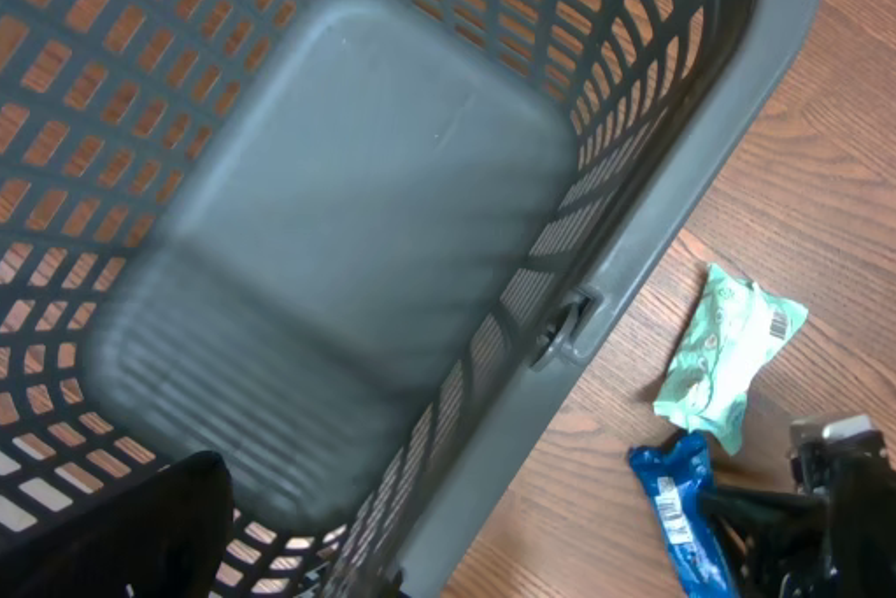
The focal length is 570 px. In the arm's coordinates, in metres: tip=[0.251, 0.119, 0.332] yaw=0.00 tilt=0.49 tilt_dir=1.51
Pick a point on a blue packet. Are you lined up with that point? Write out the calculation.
Blue packet: at (674, 474)
Spot straight below the gripper: (513, 409)
Error right in the image: about 0.120 m
Error up in the image: about -0.093 m
Image right, in the arm's axes = (cos(yaw), sin(yaw)) = (cos(0.00), sin(0.00)) = (1.000, 0.000)
Image up, in the arm's axes = (-sin(yaw), cos(yaw)) = (0.000, 1.000)
Move = error right * image right + error up * image up = 0.120 * (1.000, 0.000) + (-0.093) * (0.000, 1.000) = (0.120, -0.093) m
New position = tip + move = (0.251, 0.119) + (0.120, -0.093) = (0.371, 0.026) m
Distance to move = sqrt(0.120^2 + (-0.093)^2) = 0.152 m
Lined up (within 0.02 m)? 0.152 >= 0.02, so no
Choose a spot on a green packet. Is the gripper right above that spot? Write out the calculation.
Green packet: at (744, 325)
Spot straight below the gripper: (513, 409)
Error right in the image: about 0.166 m
Error up in the image: about 0.016 m
Image right, in the arm's axes = (cos(yaw), sin(yaw)) = (cos(0.00), sin(0.00)) = (1.000, 0.000)
Image up, in the arm's axes = (-sin(yaw), cos(yaw)) = (0.000, 1.000)
Move = error right * image right + error up * image up = 0.166 * (1.000, 0.000) + 0.016 * (0.000, 1.000) = (0.166, 0.016) m
New position = tip + move = (0.251, 0.119) + (0.166, 0.016) = (0.417, 0.135) m
Distance to move = sqrt(0.166^2 + 0.016^2) = 0.167 m
Lined up (within 0.02 m)? 0.167 >= 0.02, so no
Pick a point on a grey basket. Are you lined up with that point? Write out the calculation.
Grey basket: at (351, 174)
Spot straight below the gripper: (513, 409)
Error right in the image: about -0.117 m
Error up in the image: about 0.124 m
Image right, in the arm's axes = (cos(yaw), sin(yaw)) = (cos(0.00), sin(0.00)) = (1.000, 0.000)
Image up, in the arm's axes = (-sin(yaw), cos(yaw)) = (0.000, 1.000)
Move = error right * image right + error up * image up = -0.117 * (1.000, 0.000) + 0.124 * (0.000, 1.000) = (-0.117, 0.124) m
New position = tip + move = (0.251, 0.119) + (-0.117, 0.124) = (0.134, 0.243) m
Distance to move = sqrt((-0.117)^2 + 0.124^2) = 0.170 m
Lined up (within 0.02 m)? 0.170 >= 0.02, so no
